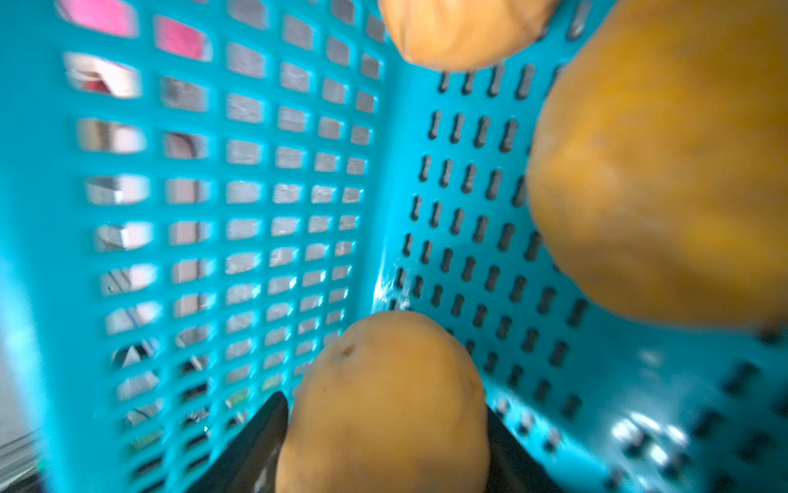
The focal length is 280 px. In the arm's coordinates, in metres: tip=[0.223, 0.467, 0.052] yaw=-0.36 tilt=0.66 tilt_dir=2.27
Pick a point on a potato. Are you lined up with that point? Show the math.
Potato: pixel (387, 430)
Spot straight below the gripper: (381, 404)
Gap right in the picture ≈ 0.016 m
Gap up in the picture ≈ 0.016 m (measured in the arm's xy plane; from this camera angle, the point appears below the landing spot)
Picture right, in the arm's axes = (cos(yaw), sin(yaw)) = (cos(-0.36), sin(-0.36)) = (0.936, -0.352)
Picture up, in the arm's axes = (-sin(yaw), cos(yaw)) = (0.352, 0.936)
Move = gap right * picture right + gap up * picture up = 0.016 * (0.936, -0.352) + 0.016 * (0.352, 0.936) = (0.021, 0.009) m
Goal = tip + move = (0.223, 0.467) + (0.021, 0.009) = (0.244, 0.476) m
Distance to move = sqrt(0.021^2 + 0.009^2) = 0.023 m
Lined up (within 0.02 m)? 0.023 >= 0.02, so no
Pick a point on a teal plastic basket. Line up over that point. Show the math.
Teal plastic basket: pixel (346, 163)
Spot straight below the gripper: (381, 404)
Gap right in the picture ≈ -0.025 m
Gap up in the picture ≈ 0.078 m
Picture right, in the arm's axes = (cos(yaw), sin(yaw)) = (cos(-0.36), sin(-0.36)) = (0.936, -0.352)
Picture up, in the arm's axes = (-sin(yaw), cos(yaw)) = (0.352, 0.936)
Move = gap right * picture right + gap up * picture up = -0.025 * (0.936, -0.352) + 0.078 * (0.352, 0.936) = (0.004, 0.082) m
Goal = tip + move = (0.223, 0.467) + (0.004, 0.082) = (0.227, 0.549) m
Distance to move = sqrt(0.004^2 + 0.082^2) = 0.082 m
Lined up before the move (within 0.02 m)? 0.082 >= 0.02, so no
